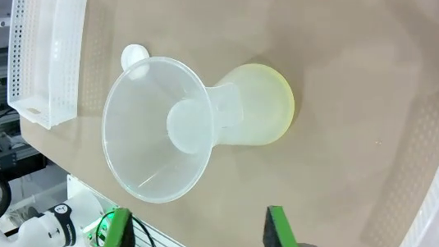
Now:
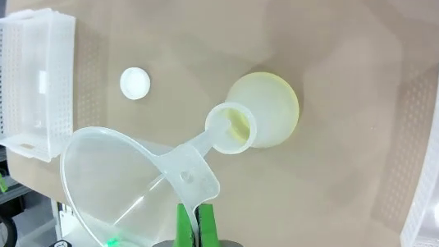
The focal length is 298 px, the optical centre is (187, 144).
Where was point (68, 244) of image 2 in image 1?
[68, 209]
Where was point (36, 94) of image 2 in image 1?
[49, 61]
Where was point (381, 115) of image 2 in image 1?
[387, 130]
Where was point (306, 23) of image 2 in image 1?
[315, 15]
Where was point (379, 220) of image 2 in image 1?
[367, 244]
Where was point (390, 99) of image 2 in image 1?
[400, 114]
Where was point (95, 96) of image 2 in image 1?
[99, 69]
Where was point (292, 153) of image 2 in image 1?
[283, 155]
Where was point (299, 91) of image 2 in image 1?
[298, 89]
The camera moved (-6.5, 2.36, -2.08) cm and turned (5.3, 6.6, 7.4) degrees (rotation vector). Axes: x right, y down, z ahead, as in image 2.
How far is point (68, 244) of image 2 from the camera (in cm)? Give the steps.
Match in image 1: (68, 209)
Lens distortion: too large to triangulate
Estimated depth ≈ 72.6 cm
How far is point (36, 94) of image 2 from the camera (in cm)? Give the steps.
Match in image 1: (49, 61)
Lens distortion: too large to triangulate
Estimated depth ≈ 61.4 cm
